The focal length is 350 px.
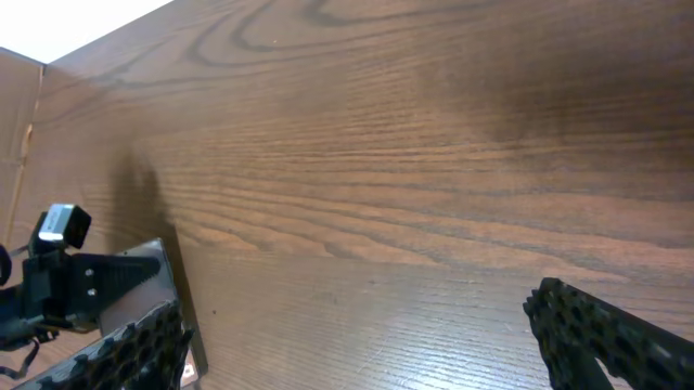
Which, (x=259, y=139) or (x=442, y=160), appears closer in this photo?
(x=442, y=160)

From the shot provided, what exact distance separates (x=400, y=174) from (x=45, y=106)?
0.78m

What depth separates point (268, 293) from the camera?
1.084ft

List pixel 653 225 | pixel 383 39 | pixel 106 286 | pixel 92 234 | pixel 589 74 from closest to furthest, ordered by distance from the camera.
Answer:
1. pixel 653 225
2. pixel 589 74
3. pixel 383 39
4. pixel 106 286
5. pixel 92 234

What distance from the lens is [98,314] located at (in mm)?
348

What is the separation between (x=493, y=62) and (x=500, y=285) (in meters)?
0.16

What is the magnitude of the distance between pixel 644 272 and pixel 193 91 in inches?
18.55

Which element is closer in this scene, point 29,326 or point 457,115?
point 457,115

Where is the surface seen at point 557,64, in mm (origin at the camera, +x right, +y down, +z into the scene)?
(145, -87, 236)

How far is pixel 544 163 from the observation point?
0.23m

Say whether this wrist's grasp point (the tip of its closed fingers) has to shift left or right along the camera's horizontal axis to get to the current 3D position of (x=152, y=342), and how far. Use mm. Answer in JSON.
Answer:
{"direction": "left", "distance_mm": 45}

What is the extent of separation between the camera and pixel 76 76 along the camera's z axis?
25.29 inches

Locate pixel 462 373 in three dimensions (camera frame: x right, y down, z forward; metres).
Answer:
(0.080, 0.121, 0.235)

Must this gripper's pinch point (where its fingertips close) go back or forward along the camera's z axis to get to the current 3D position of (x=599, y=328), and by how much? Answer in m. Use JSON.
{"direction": "back", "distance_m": 0.026}

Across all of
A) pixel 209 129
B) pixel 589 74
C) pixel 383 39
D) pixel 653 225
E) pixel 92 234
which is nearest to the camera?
pixel 653 225

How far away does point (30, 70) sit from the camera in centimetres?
71.8

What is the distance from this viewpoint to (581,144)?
0.727ft

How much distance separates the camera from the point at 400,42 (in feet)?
0.99

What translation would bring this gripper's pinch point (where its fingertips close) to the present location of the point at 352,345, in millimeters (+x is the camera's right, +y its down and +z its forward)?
(8, 86, 183)

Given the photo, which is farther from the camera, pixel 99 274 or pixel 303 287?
pixel 99 274

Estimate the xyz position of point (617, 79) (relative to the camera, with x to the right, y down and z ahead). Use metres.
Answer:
(0.171, -0.071, 0.218)

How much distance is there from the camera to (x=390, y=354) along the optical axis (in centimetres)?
26.2

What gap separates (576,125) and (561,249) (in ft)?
0.27

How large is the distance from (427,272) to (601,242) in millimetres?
109

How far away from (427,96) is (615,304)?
185mm

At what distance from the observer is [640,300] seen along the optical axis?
195 millimetres

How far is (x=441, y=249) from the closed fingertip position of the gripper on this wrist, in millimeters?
176
